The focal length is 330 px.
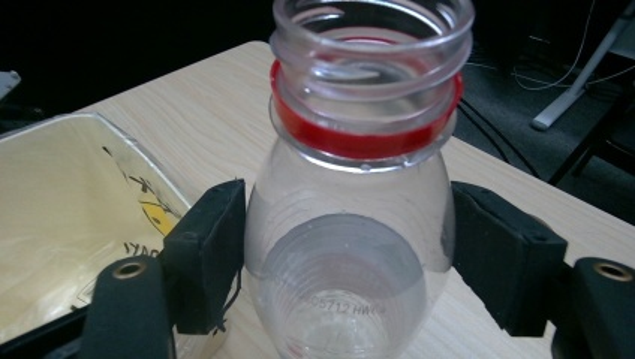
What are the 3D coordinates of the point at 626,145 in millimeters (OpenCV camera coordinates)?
(742, -80, 775)

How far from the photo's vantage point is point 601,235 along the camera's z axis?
0.34 m

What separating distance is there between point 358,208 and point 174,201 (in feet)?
0.48

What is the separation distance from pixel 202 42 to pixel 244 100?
643 mm

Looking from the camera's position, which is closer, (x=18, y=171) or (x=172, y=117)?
(x=18, y=171)

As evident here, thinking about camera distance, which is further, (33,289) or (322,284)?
(33,289)

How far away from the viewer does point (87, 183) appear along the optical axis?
0.26 metres

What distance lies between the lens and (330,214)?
7.1 centimetres

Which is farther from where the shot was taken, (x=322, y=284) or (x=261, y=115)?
(x=261, y=115)

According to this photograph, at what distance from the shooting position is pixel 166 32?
2.996 feet

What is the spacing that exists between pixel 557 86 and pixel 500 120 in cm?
51.6

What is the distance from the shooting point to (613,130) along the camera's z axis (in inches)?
31.83

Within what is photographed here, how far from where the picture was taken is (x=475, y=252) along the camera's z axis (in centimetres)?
8.2

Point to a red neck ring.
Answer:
(360, 141)

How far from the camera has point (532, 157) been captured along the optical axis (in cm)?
131.9

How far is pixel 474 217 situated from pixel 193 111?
457 mm

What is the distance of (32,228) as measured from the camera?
242mm

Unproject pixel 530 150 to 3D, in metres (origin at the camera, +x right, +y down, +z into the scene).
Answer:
(0.893, -0.120, 1.350)
